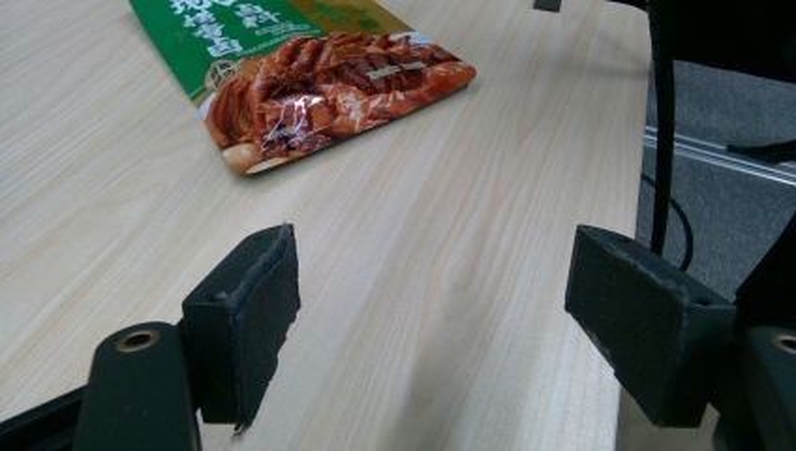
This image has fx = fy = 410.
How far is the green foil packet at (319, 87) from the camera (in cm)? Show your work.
True size ~ 17.5 cm
Endpoints: (184, 87), (462, 87)
Size in pixels = 462 - 184 = 278 px
Depth = focal length * true size / size in pixels = 410 * 17.5 / 278 = 25.8 cm
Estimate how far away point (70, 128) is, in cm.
23.8
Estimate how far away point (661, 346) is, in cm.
7.1
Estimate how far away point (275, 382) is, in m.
0.155
